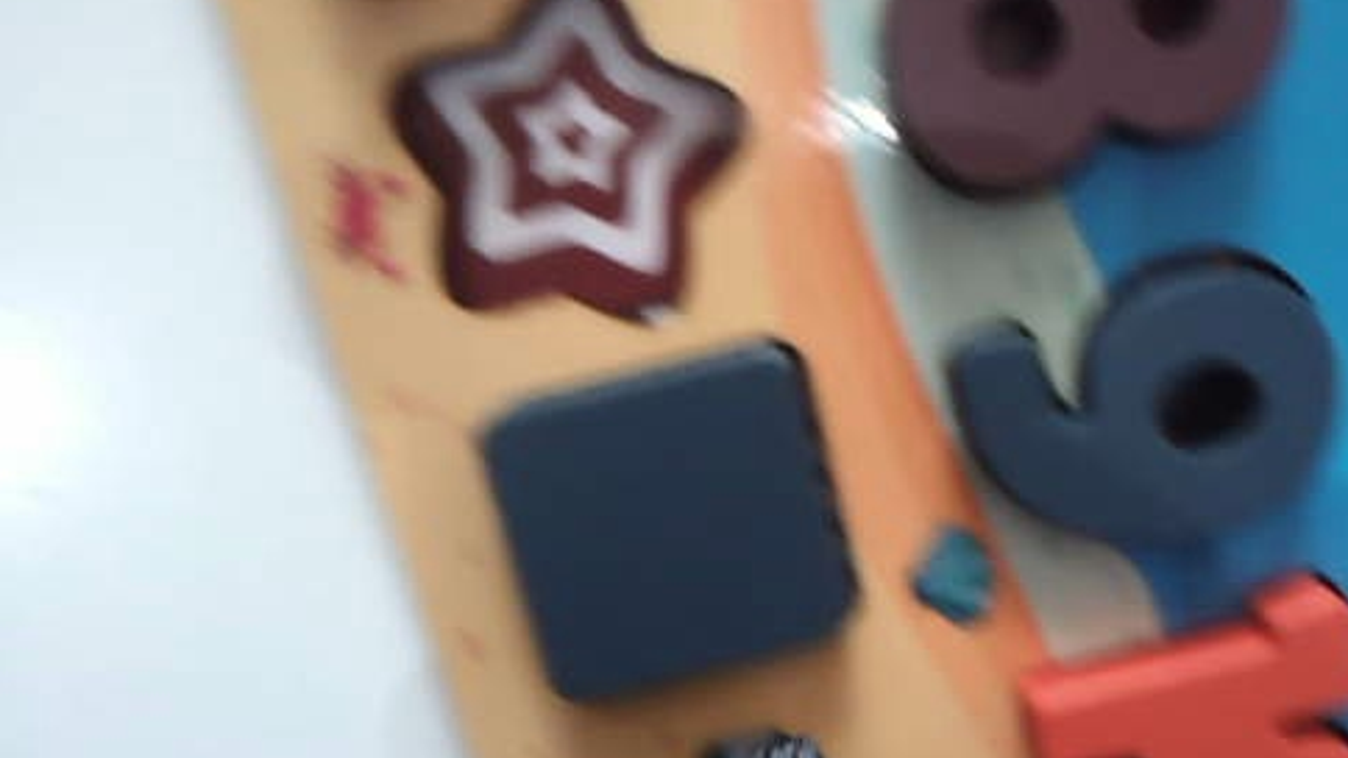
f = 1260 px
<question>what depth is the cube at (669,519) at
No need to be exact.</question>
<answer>0.13 metres</answer>
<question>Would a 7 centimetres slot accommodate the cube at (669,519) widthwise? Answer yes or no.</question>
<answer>Yes</answer>
